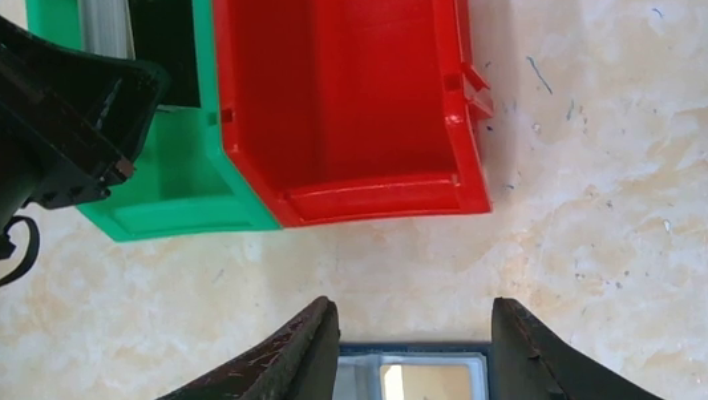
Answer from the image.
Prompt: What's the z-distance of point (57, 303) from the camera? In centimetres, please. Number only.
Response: 44.5

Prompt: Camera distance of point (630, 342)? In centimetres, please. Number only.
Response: 28.1

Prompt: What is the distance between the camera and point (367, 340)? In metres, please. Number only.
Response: 0.343

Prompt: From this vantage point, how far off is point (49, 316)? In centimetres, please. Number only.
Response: 44.8

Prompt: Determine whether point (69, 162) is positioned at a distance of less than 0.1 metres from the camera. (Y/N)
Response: N

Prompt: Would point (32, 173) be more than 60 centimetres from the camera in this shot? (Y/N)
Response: N

